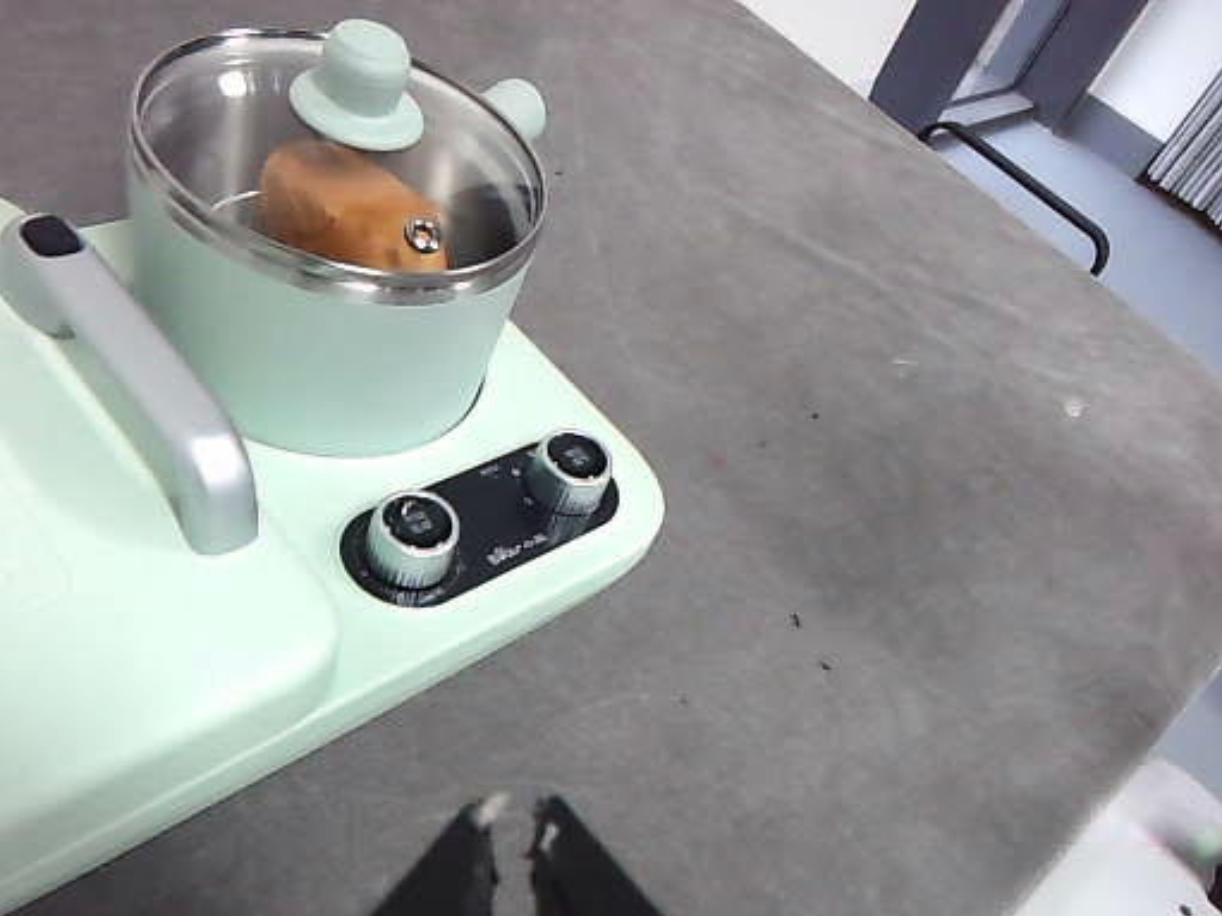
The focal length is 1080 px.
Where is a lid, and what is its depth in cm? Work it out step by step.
Pixel: (228, 96)
Edge pixels: (132, 128), (540, 179)
Size in the image = √((540 − 132)² + (179 − 128)²) = 411 px
Real size ≈ 15.6 cm
Distance = focal length × real size ÷ size in the image = 1080 × 15.6 ÷ 411 = 41.0 cm
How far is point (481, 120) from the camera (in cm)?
45.5
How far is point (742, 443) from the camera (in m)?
0.607
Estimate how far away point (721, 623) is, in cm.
51.7
